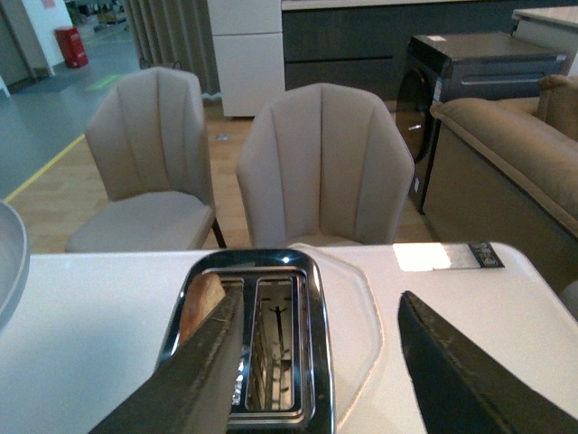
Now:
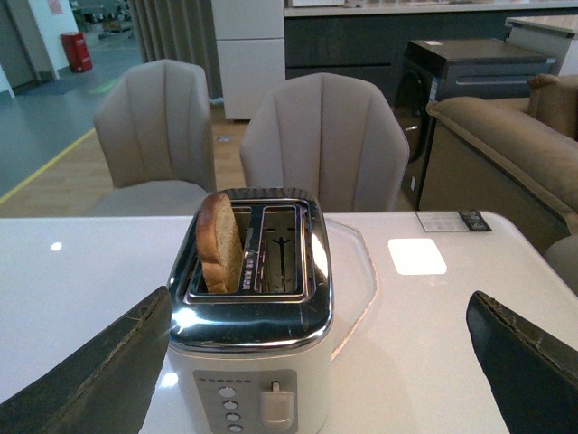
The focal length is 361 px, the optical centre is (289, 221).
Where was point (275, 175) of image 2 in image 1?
[273, 194]
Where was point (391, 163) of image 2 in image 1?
[395, 180]
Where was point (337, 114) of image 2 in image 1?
[338, 128]
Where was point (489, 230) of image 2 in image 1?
[502, 266]
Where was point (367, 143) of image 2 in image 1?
[369, 158]
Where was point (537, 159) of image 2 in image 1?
[549, 172]
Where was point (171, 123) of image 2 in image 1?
[165, 134]
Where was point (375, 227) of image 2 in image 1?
[379, 263]
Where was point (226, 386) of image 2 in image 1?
out of view
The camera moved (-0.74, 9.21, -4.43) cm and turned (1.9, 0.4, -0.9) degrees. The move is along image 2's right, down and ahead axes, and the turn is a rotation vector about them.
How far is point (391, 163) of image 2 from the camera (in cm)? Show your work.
Same point in image 1: (395, 180)
Lens distortion: small
Without the rotation = (395, 180) rotated by (-1.9, -0.4, 0.9) degrees = (392, 194)
Shift in y = 194 - 163 = 31 px
Pixels from centre = 194 - 221 = -27 px
Depth = (focal length × move down - pixels from centre × move ahead) / shift = (361 × 9.21 - (-27) × (-4.43)) / 31 = (3324.81 - 119.61) / 31 = 3205.2 / 31 = 103.4 cm
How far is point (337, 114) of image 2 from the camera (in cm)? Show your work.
Same point in image 1: (338, 128)
Lens distortion: small
Without the rotation = (338, 128) rotated by (-1.9, -0.4, 0.9) degrees = (336, 141)
Shift in y = 141 - 114 = 27 px
Pixels from centre = 141 - 221 = -80 px
Depth = (focal length × move down - pixels from centre × move ahead) / shift = (361 × 9.21 - (-80) × (-4.43)) / 27 = (3324.81 - 354.4) / 27 = 2970.41 / 27 = 110.0 cm
